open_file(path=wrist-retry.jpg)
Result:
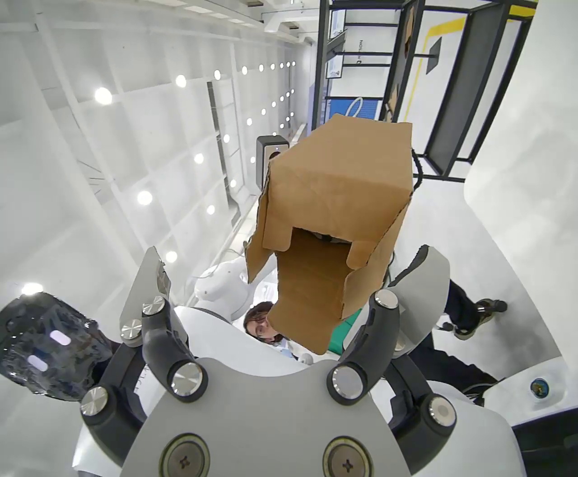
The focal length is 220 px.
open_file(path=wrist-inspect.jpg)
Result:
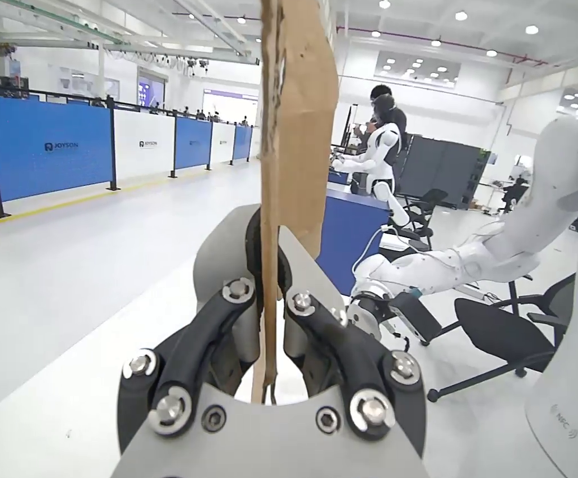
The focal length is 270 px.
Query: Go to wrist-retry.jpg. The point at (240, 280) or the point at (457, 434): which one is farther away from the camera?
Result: The point at (240, 280) lies farther out.
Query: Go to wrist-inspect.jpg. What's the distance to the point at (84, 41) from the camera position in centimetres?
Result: 496 centimeters or so.
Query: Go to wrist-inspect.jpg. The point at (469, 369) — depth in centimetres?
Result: The depth is 164 centimeters.
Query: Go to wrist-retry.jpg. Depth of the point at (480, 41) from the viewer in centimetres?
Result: 75 centimeters.
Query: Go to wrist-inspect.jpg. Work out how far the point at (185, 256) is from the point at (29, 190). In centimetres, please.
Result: Around 179 centimeters.
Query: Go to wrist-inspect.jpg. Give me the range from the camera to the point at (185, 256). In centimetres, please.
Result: Around 225 centimeters.
